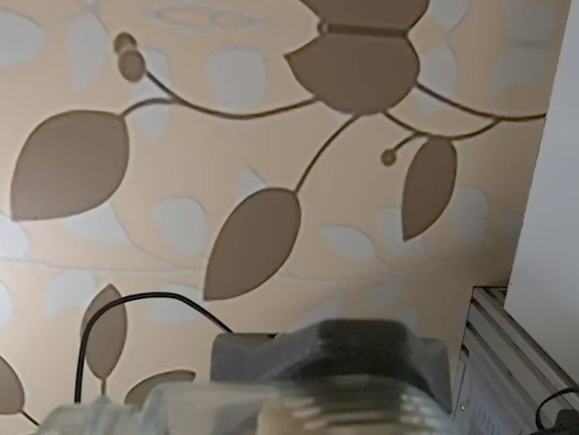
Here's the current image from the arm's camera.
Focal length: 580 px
Query: Depth reading at the point at (x=449, y=116)?
Result: Close to 64.7 centimetres.
Query: The point at (x=516, y=75): less than 100 centimetres from camera?
Result: yes
Query: Under 30 centimetres from the camera, the point at (x=505, y=389)?
Result: no
Query: Find the distance between the point at (x=465, y=242) and the camera.
Result: 69.2 centimetres from the camera.
Query: From this vantage point, how far off is the point at (x=139, y=159)?
Result: Roughly 63.2 centimetres from the viewpoint.
